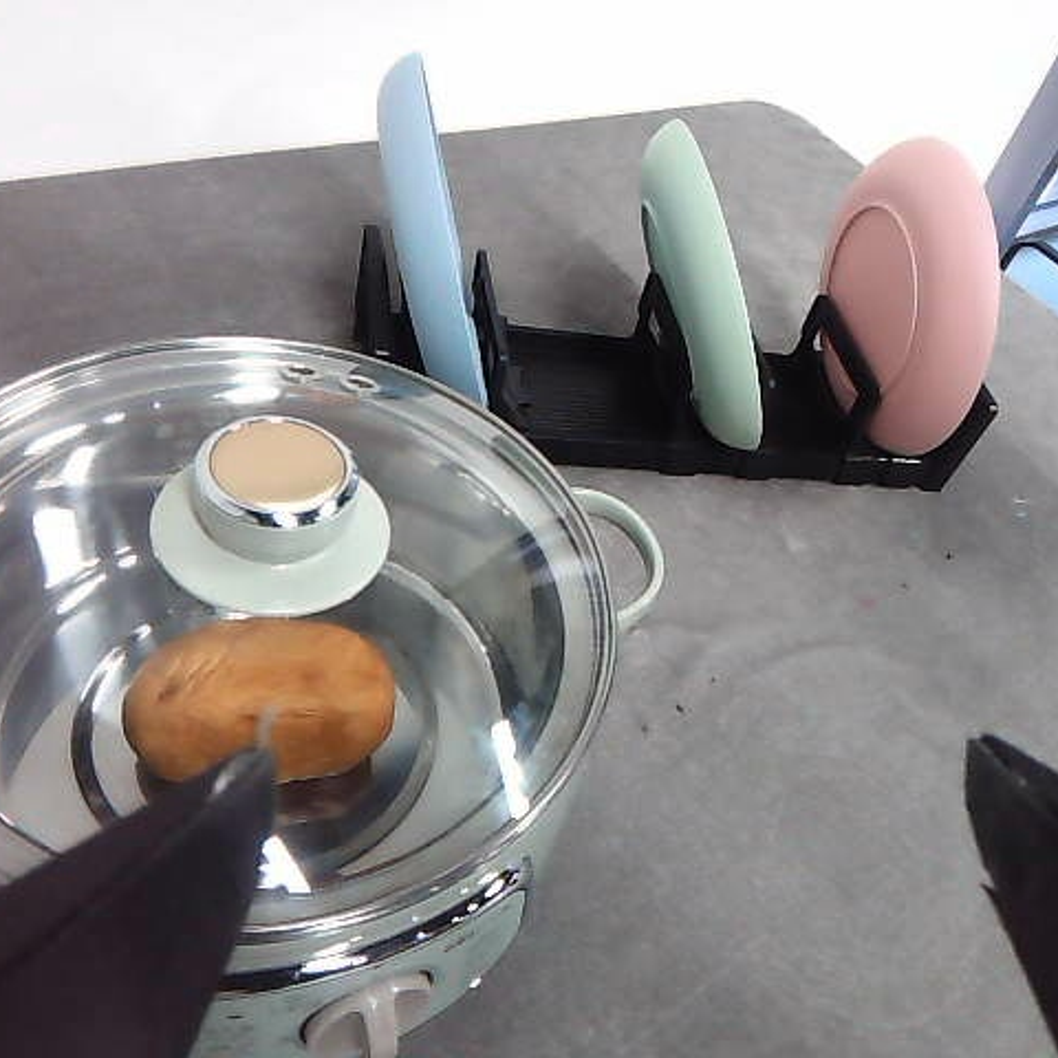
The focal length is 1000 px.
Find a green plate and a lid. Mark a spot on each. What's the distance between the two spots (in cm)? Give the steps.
Green plate: pixel (682, 214), depth ≈ 53.4 cm
Lid: pixel (40, 594), depth ≈ 37.8 cm
Difference across the image ≈ 31.3 cm
Depth difference = 53.4 - 37.8 = 15.6 cm
Straight-line distance = sqrt(difference across the image^2 + depth difference^2) = sqrt(31.3^2 + 15.6^2) = 35.0 cm
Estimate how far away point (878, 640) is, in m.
0.606
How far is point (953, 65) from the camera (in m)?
1.379
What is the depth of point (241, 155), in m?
0.761
